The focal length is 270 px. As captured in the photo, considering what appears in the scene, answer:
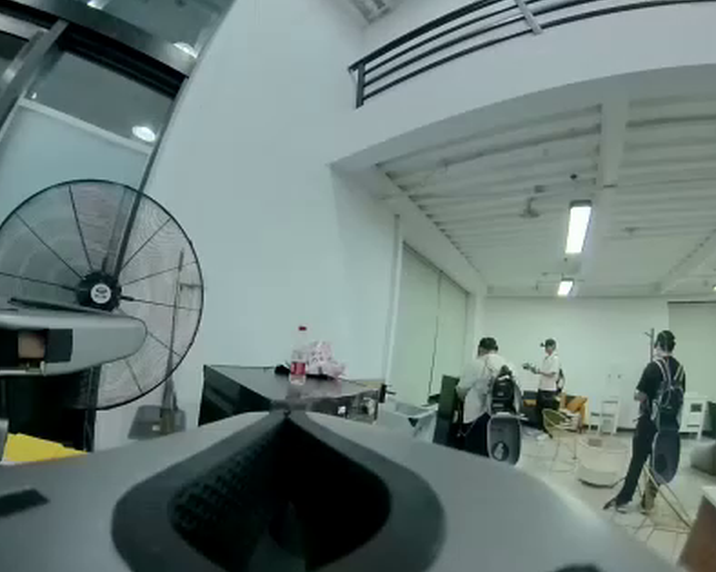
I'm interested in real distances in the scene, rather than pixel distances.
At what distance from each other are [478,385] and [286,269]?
2151mm

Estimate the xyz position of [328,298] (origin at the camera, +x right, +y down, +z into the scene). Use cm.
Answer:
(-22.2, 9.6, 205.6)

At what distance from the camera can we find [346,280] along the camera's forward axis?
2244mm

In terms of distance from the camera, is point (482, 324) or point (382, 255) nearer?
point (382, 255)

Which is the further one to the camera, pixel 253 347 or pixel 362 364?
pixel 362 364

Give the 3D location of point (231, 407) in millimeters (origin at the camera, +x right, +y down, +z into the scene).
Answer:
(-421, 430, 832)

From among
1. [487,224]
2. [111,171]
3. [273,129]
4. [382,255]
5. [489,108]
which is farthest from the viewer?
[487,224]

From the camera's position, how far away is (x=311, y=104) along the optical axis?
77.08 inches

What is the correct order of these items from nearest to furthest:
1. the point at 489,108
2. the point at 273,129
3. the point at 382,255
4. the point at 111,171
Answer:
1. the point at 111,171
2. the point at 489,108
3. the point at 273,129
4. the point at 382,255

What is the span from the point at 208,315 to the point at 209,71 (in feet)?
4.843

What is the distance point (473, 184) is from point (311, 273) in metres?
1.882

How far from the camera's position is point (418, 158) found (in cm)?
235.6

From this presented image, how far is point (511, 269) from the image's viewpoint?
4979 millimetres

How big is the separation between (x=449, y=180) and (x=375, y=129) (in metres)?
1.086

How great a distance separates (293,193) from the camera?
5.845ft

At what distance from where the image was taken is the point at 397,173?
2.612 m

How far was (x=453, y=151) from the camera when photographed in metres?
2.199

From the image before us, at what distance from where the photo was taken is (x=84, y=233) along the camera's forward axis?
62.0cm

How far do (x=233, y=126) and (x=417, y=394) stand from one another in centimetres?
395.8

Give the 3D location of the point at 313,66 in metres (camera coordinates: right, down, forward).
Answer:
(-0.297, -1.923, 1.991)

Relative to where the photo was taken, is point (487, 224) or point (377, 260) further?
point (487, 224)

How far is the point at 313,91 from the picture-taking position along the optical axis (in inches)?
77.94

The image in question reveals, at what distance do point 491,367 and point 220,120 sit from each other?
9.855 feet
